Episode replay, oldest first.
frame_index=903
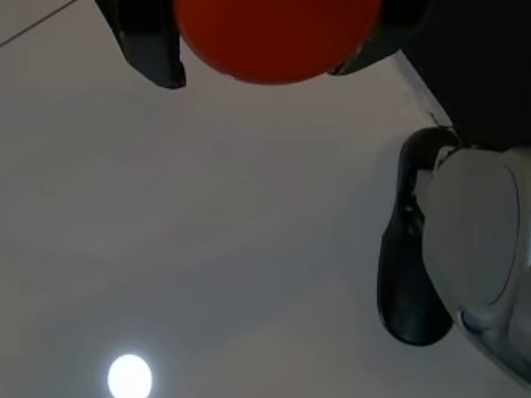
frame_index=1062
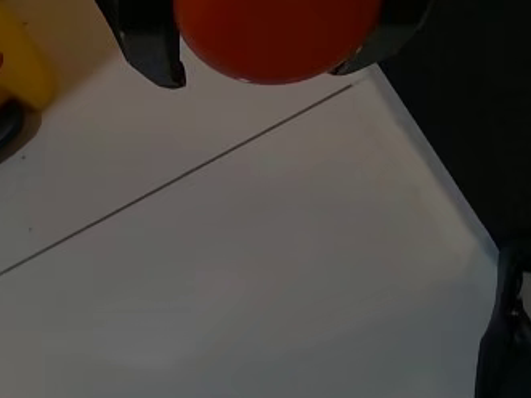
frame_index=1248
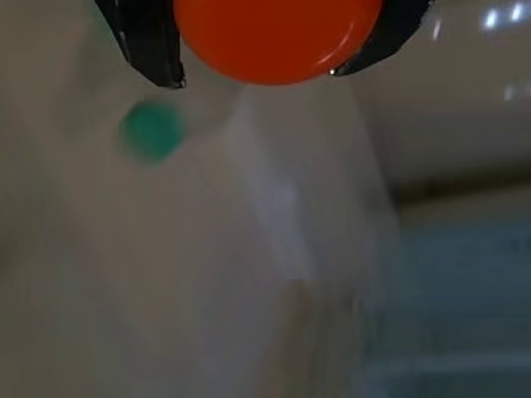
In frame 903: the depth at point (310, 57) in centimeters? Approximately 7.4 centimeters
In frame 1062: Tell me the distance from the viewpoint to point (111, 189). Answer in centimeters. Approximately 63.9 centimeters
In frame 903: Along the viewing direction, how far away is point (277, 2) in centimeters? Approximately 6.9 centimeters
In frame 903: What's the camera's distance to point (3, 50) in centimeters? Approximately 63.8 centimeters
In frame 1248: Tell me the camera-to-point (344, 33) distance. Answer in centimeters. Approximately 7.6 centimeters
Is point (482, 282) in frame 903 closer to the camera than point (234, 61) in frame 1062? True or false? False
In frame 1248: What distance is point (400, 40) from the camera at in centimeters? Approximately 8.8 centimeters
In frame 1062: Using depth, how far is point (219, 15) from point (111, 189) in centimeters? Approximately 58.8 centimeters
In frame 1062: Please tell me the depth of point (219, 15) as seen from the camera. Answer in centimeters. Approximately 7.0 centimeters
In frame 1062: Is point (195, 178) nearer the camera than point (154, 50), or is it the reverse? Point (154, 50)
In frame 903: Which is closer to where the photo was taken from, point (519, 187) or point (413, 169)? Point (519, 187)
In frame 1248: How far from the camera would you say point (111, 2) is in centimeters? Approximately 7.6 centimeters
